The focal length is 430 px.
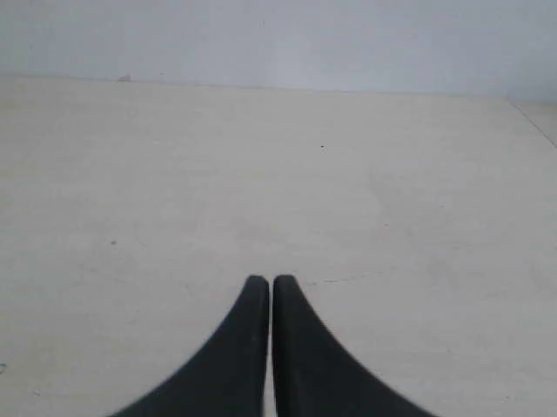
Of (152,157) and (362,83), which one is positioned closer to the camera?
(152,157)

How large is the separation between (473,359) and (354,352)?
3.22 inches

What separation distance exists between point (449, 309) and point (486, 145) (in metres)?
0.302

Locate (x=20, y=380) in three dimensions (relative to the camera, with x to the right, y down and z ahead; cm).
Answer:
(-16.1, 11.9, 27.0)

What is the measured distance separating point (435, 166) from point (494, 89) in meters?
0.264

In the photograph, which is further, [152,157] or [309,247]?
[152,157]

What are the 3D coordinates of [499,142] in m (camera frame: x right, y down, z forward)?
(0.290, -0.062, 0.564)

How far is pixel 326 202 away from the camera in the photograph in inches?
17.24

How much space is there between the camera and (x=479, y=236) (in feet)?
1.333

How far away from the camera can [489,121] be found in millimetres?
618

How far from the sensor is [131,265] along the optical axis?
1.161ft

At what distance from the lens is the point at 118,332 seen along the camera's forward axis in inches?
11.89

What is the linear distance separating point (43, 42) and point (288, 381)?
710 millimetres

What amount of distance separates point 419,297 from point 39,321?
0.927ft

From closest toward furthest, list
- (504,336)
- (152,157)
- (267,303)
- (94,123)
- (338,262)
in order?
(267,303) → (504,336) → (338,262) → (152,157) → (94,123)

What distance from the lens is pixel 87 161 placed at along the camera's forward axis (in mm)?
480

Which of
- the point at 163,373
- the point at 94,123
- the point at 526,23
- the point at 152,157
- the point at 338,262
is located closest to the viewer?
the point at 163,373

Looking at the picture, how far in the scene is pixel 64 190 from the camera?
1.419ft

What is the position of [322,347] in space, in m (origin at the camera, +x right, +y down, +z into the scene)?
(0.008, 0.029, 0.080)

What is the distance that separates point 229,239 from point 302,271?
74mm

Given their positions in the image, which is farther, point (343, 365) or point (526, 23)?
point (526, 23)

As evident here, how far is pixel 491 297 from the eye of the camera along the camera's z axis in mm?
345

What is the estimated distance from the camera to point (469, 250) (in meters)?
0.390
